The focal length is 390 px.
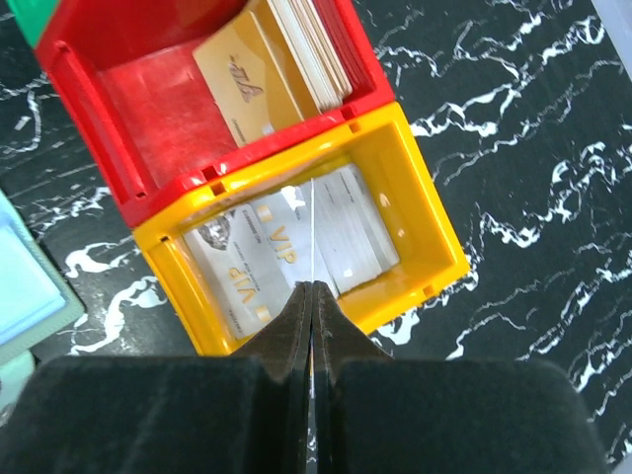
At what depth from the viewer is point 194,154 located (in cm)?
27.9

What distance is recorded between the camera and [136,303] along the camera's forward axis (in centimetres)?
26.9

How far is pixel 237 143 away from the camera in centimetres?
28.7

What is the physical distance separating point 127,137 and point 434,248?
0.701 ft

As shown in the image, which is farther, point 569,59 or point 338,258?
point 569,59

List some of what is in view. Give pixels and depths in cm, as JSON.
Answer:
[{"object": "orange bin", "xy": [425, 197], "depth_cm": 24.4}]

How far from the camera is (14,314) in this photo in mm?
243

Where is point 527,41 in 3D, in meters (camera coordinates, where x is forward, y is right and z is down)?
(0.365, 0.202, -0.190)

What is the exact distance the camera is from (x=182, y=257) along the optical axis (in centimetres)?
23.4

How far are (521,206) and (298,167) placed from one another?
24.0 centimetres

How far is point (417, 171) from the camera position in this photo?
242mm

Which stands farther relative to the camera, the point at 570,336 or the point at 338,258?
the point at 570,336

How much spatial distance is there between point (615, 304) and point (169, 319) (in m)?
0.421

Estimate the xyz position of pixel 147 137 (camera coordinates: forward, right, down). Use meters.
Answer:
(0.272, -0.119, -0.073)

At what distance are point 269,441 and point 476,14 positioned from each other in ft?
1.350

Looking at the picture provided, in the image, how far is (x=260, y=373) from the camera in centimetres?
3.7

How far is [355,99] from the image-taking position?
0.258 m

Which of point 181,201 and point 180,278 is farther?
point 180,278
